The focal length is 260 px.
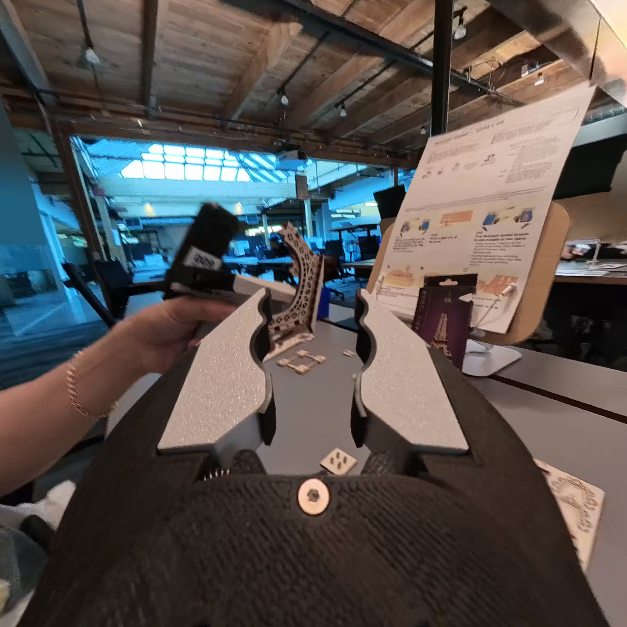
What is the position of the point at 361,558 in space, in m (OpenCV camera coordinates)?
(0.008, 0.039, 0.042)

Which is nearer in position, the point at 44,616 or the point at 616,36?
the point at 44,616

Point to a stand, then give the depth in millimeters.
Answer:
[556,261], 379 millimeters

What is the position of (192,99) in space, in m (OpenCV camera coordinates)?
(-2.010, -3.560, 4.382)

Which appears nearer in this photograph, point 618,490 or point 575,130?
point 618,490

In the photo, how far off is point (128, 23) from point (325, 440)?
4662mm

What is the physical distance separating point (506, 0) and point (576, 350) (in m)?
2.348

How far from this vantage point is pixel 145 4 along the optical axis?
2.672 metres

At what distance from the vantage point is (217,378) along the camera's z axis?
0.259ft

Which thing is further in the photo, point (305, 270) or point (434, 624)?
point (305, 270)

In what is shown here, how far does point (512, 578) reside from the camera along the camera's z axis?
41mm

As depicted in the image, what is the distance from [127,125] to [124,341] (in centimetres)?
580.5

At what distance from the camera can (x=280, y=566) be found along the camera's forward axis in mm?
41

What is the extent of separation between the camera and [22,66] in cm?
297.7

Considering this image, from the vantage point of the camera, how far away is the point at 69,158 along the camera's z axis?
12.961 feet

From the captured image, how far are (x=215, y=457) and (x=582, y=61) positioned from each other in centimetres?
447.6

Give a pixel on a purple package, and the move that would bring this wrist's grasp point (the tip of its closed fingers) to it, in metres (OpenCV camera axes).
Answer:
(441,315), offset (0.217, 0.018, 0.293)

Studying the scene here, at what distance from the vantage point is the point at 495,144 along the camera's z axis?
50.8 centimetres

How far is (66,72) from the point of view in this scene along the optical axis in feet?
11.453
